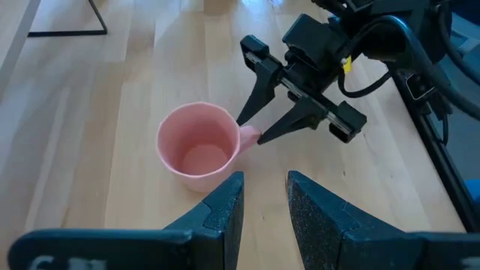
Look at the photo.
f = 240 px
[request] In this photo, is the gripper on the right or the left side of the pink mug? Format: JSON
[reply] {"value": "right"}
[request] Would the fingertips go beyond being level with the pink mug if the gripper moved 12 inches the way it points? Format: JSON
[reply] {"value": true}
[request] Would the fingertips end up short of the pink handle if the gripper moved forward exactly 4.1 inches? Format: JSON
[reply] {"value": true}
